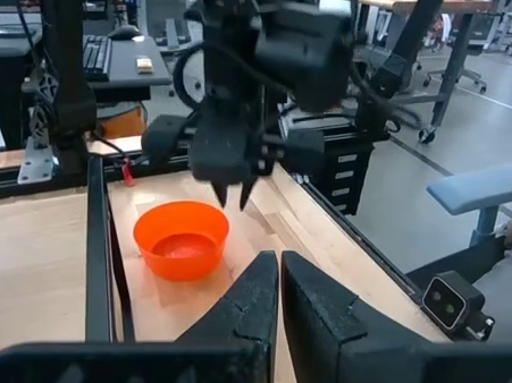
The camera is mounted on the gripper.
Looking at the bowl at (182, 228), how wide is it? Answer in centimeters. 11.3 cm
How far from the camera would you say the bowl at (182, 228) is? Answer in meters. 0.509 m
